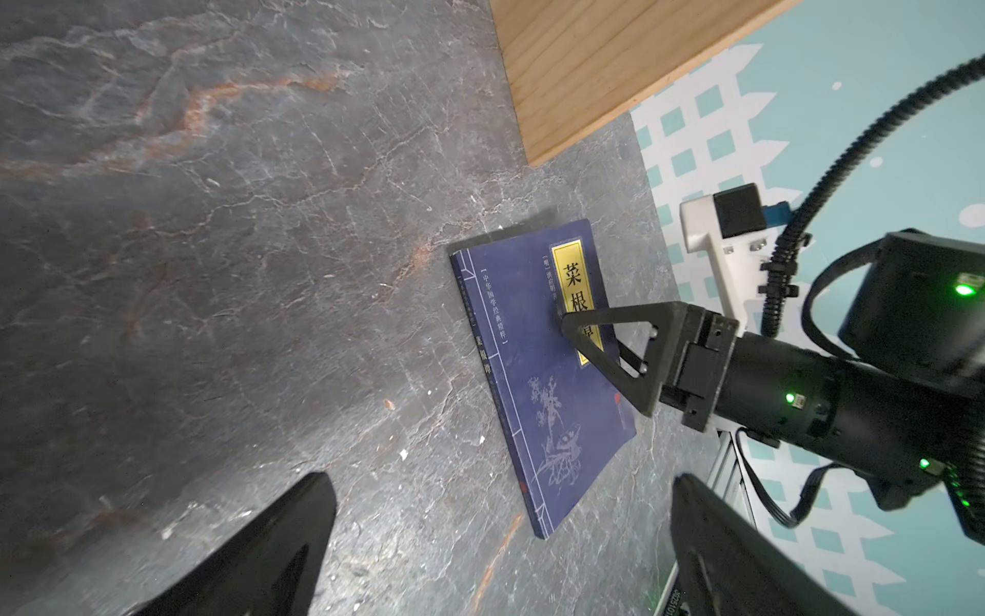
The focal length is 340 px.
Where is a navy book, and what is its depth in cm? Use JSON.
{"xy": [566, 422], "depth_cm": 25.6}
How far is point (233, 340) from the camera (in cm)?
13.9
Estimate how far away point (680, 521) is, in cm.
8.4
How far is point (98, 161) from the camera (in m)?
0.122
